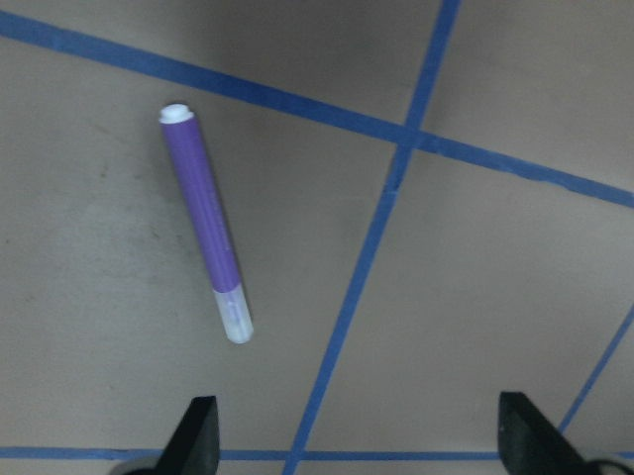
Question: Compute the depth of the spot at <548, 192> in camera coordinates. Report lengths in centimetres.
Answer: 29.0 cm

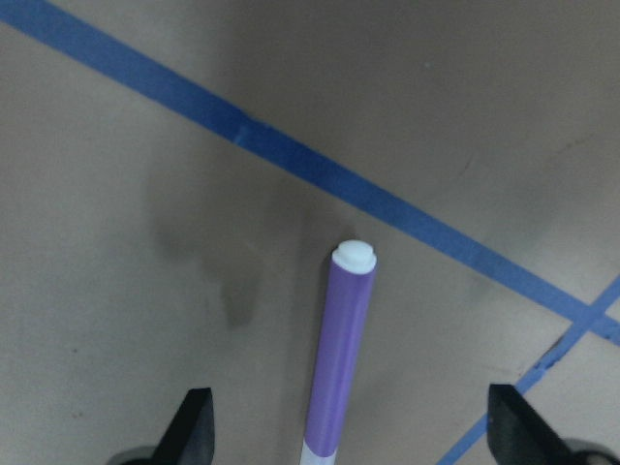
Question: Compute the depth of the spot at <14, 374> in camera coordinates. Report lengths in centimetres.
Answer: 16.1 cm

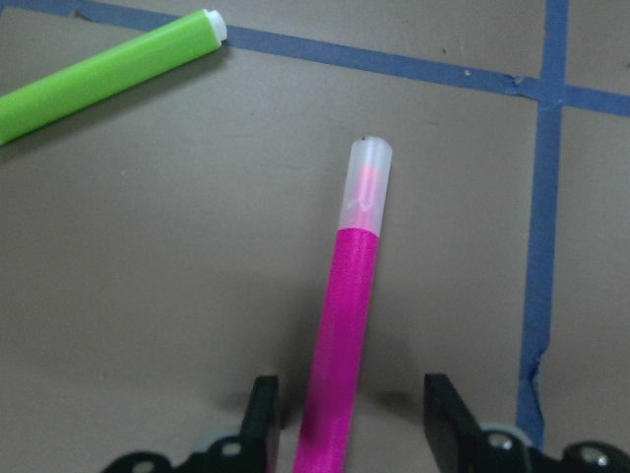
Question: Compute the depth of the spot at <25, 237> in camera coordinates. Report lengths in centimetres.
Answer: 17.2 cm

